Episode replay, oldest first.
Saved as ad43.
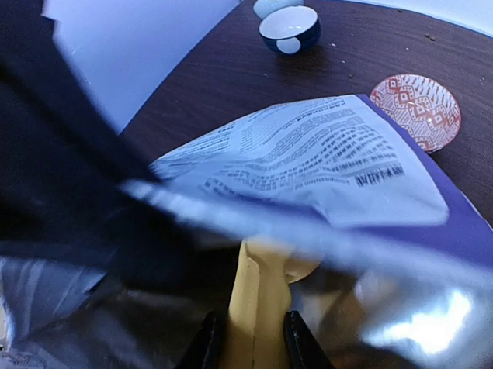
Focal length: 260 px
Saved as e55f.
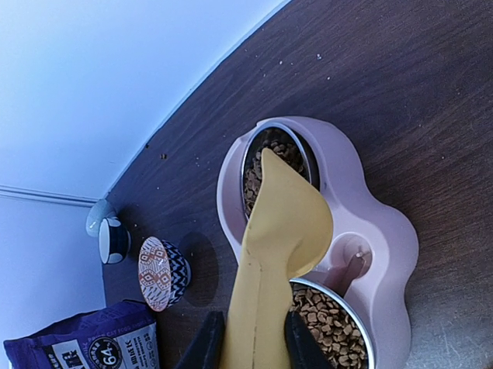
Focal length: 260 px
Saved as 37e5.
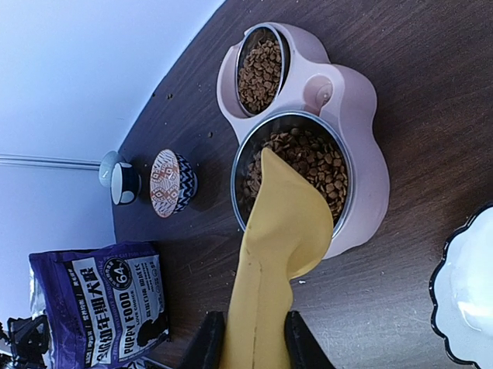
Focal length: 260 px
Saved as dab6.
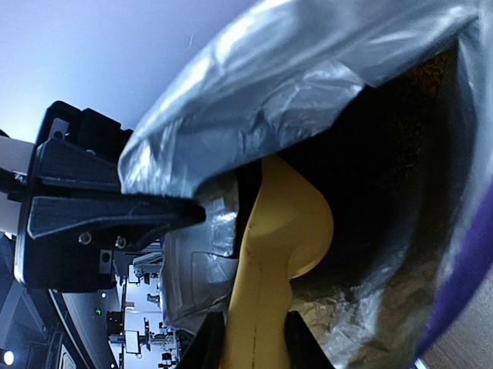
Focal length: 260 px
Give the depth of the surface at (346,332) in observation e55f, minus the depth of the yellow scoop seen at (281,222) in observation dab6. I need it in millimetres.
56 millimeters

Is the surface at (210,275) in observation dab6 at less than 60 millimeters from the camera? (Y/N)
N

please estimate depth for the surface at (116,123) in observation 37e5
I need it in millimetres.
756 millimeters

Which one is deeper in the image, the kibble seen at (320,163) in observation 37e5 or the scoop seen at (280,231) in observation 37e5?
the kibble

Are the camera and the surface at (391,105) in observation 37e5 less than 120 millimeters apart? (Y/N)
N

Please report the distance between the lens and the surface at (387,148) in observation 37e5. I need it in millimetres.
230 millimeters

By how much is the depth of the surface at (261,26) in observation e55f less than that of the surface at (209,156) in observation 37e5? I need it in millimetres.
81 millimeters

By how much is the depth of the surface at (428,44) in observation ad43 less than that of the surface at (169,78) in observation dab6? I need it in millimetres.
177 millimeters

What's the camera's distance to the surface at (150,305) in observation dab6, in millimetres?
3328 millimeters

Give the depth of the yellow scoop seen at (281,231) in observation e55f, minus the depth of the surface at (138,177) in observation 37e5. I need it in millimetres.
-529 millimeters

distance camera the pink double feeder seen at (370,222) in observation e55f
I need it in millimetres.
168 millimeters

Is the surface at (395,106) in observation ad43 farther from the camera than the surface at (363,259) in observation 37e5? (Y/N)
Y

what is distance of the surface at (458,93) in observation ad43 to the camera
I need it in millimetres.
291 millimeters

